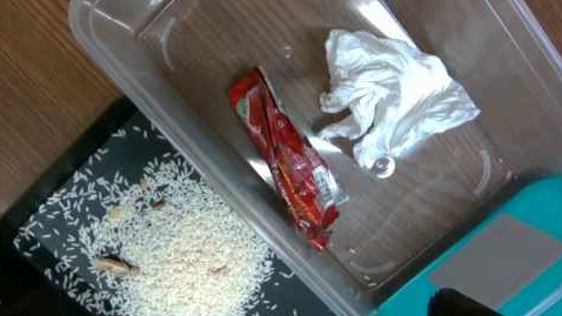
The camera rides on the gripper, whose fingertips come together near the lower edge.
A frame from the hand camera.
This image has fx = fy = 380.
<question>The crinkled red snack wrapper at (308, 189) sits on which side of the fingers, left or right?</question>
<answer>right</answer>
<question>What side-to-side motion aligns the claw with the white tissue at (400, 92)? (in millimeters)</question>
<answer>right by 98 mm</answer>
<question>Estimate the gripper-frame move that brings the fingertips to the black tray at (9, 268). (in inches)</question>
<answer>left by 7.4 in / down by 5.1 in / forward by 6.4 in</answer>
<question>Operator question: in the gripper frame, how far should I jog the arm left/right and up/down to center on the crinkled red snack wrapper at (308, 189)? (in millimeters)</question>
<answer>right by 45 mm / down by 69 mm</answer>
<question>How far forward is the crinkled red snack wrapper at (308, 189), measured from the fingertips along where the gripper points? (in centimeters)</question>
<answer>roughly 18.3 cm</answer>
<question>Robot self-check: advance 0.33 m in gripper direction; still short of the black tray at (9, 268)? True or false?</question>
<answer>false</answer>
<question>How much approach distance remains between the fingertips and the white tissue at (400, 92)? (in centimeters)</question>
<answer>roughly 17.3 cm</answer>
